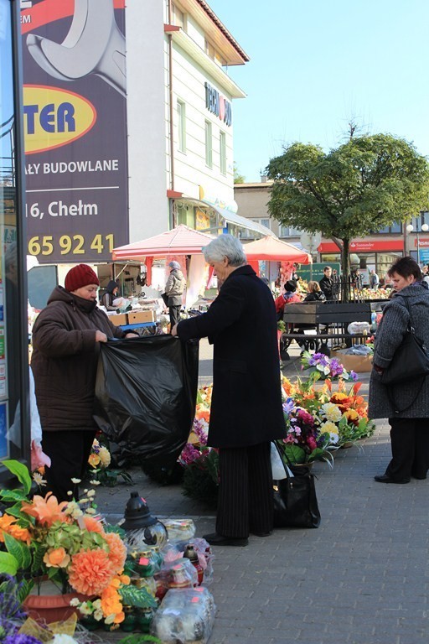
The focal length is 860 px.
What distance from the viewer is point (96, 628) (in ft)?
12.9

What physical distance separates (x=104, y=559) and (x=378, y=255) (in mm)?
56789

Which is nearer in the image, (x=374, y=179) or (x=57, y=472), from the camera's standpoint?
(x=57, y=472)

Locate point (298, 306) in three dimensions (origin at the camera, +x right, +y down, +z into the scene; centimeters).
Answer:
(149, -27, 1514)

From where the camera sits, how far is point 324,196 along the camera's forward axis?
1307 inches

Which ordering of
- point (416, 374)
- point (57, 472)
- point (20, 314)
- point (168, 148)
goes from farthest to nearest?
point (168, 148), point (416, 374), point (57, 472), point (20, 314)

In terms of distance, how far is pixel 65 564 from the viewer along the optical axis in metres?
3.62

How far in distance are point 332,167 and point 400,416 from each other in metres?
26.4

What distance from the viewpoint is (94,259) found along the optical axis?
25.8 metres

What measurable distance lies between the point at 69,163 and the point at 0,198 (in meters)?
22.2

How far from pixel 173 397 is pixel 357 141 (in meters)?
29.3

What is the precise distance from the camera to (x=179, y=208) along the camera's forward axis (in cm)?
2700

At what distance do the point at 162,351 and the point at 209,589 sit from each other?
146 centimetres

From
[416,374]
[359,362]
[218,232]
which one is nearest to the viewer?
[416,374]

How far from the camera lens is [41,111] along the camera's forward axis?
1027 inches

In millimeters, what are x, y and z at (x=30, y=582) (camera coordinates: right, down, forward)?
(-787, 1113, 3668)

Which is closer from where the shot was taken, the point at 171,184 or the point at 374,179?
the point at 171,184

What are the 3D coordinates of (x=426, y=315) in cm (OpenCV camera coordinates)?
(167, -5, 675)

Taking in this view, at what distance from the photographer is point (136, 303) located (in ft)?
58.7

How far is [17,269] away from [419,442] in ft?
12.5

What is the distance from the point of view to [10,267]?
4.26 m

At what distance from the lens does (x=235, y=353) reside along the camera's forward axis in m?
5.18

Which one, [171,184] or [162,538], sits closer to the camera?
[162,538]
